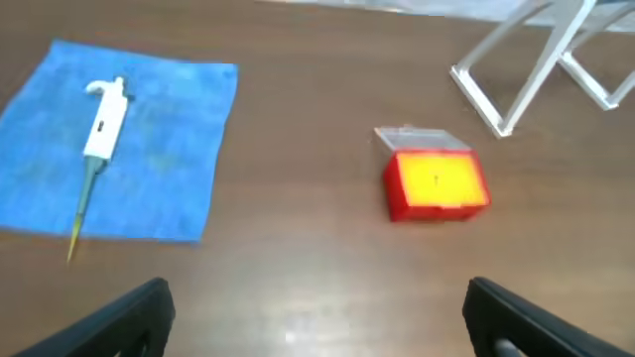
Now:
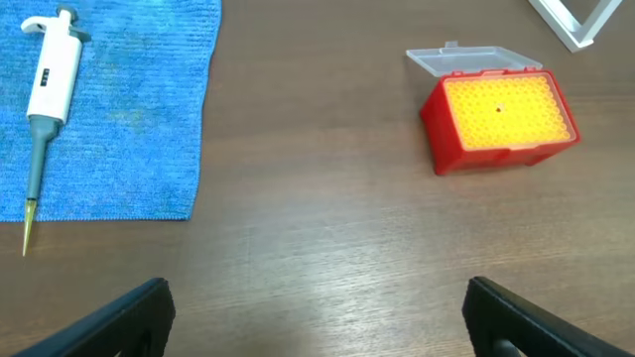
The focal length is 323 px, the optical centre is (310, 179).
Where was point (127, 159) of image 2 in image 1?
[154, 192]
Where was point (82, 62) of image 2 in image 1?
[127, 117]
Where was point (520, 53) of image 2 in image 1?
[459, 136]
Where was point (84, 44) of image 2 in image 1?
[130, 103]
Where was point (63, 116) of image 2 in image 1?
[109, 157]
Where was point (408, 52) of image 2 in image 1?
[375, 128]
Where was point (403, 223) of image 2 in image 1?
[363, 257]
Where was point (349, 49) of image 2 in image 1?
[331, 122]
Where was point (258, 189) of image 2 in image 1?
[254, 223]
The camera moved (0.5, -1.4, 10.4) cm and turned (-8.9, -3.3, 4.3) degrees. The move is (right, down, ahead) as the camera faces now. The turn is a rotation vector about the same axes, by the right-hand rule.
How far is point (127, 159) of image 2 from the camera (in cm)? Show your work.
Same point in image 1: (154, 192)
Lens distortion: small
Without the rotation = (154, 192) rotated by (8.9, 3.3, -4.3) degrees = (175, 153)
Disparity in x = 175 - 127 = 48 px
Pixels from centre = 175 - 310 = -135 px
Depth = (focal length * move right - pixels from centre * move ahead) / disparity = (323 * 0.5 - (-135) * 10.4) / 48 = (161.5 - (-1404)) / 48 = 1565.5 / 48 = 32.6 cm
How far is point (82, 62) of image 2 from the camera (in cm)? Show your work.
Same point in image 1: (127, 117)
Lens distortion: small
Without the rotation = (127, 117) rotated by (8.9, 3.3, -4.3) degrees = (138, 79)
Disparity in x = 138 - 82 = 56 px
Pixels from centre = 138 - 310 = -172 px
Depth = (focal length * move right - pixels from centre * move ahead) / disparity = (323 * 0.5 - (-172) * 10.4) / 56 = (161.5 - (-1788.8)) / 56 = 1950.3 / 56 = 34.8 cm
